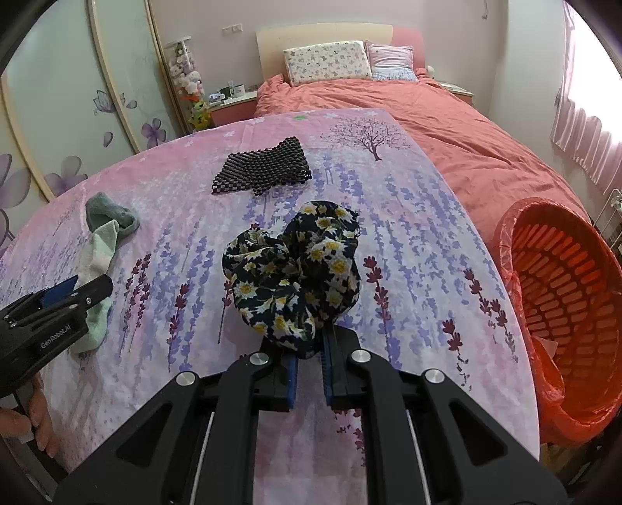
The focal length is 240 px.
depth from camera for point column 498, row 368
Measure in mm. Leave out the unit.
97

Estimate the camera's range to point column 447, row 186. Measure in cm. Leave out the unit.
19.9

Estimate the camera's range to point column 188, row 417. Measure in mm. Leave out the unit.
48

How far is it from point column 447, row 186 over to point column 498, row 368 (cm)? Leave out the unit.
16.8

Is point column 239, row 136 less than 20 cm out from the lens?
No

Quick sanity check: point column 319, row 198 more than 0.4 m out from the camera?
No

